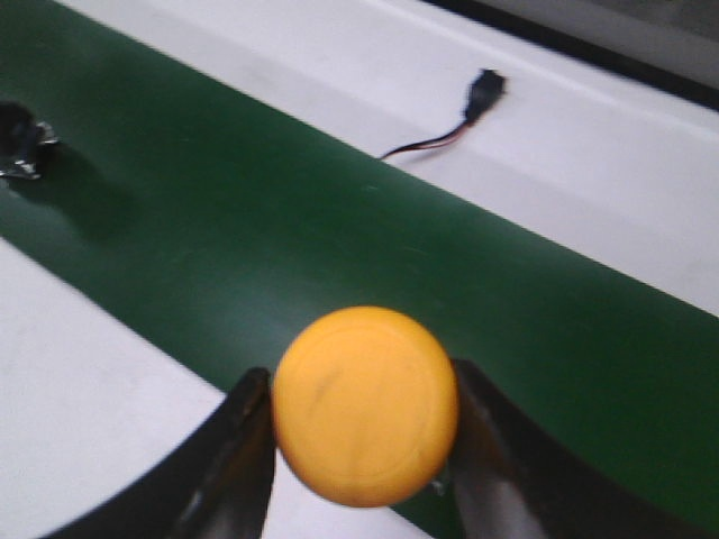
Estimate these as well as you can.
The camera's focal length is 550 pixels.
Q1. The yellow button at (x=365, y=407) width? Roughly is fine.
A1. 3 cm.

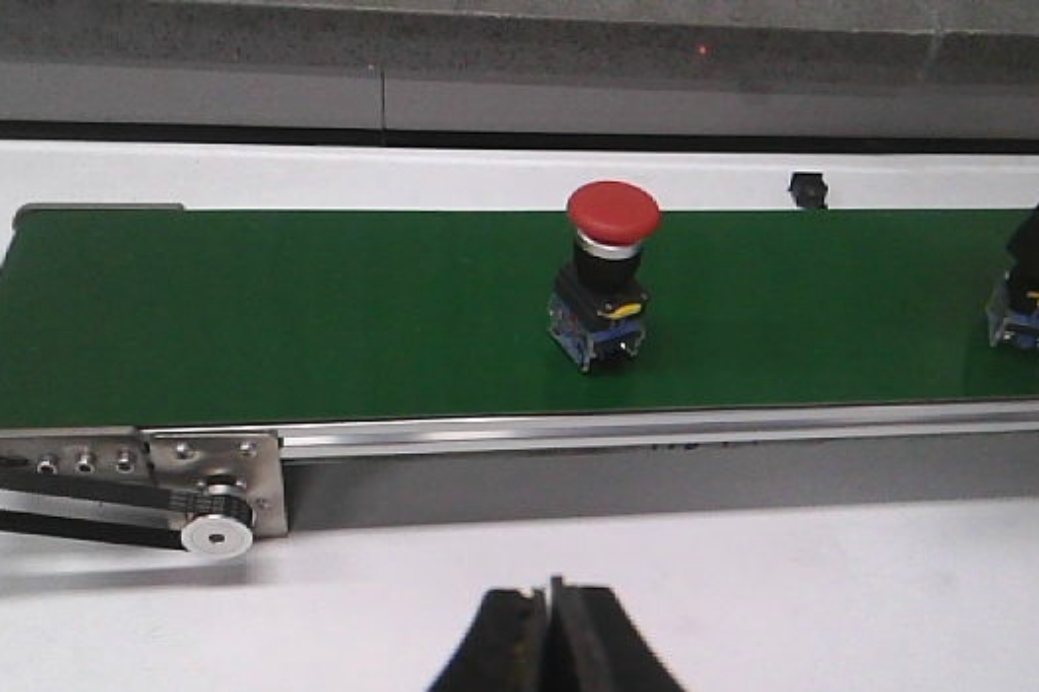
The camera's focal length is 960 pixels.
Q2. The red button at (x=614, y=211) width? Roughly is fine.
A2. 4 cm.

